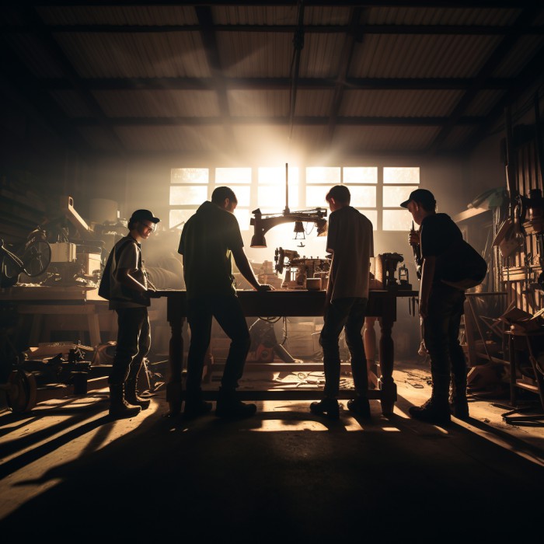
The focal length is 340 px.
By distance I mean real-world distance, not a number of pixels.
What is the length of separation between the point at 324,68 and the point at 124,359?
6.70 metres

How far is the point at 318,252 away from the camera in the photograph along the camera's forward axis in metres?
9.07

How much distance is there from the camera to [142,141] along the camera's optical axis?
8.73 meters

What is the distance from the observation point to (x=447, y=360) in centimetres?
294

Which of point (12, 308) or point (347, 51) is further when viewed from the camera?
point (347, 51)

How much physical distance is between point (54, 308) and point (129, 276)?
10.5 feet

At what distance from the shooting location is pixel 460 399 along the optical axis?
10.1ft

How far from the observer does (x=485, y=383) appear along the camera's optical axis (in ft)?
13.7

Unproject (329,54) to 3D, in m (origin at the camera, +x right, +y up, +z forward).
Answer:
(1.11, 4.23, 6.58)

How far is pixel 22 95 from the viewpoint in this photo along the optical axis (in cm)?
709

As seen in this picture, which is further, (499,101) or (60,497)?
(499,101)

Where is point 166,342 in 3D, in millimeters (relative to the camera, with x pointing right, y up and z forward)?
(-2240, -1496, 7219)

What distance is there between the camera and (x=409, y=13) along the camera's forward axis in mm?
5828

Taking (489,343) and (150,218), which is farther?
(489,343)

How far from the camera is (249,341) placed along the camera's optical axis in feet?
9.89

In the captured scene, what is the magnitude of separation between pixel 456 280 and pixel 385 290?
0.59 meters

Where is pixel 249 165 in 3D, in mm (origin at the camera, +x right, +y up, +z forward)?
(-602, 2884, 9227)

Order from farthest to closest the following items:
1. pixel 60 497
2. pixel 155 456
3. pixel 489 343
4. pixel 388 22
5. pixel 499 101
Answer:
pixel 499 101, pixel 388 22, pixel 489 343, pixel 155 456, pixel 60 497

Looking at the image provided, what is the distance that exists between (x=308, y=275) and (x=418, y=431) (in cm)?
169

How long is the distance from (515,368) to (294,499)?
3352mm

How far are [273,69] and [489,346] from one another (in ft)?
20.7

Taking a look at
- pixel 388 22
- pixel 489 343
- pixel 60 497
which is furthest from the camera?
pixel 388 22

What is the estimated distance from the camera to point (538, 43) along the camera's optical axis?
6.18 m
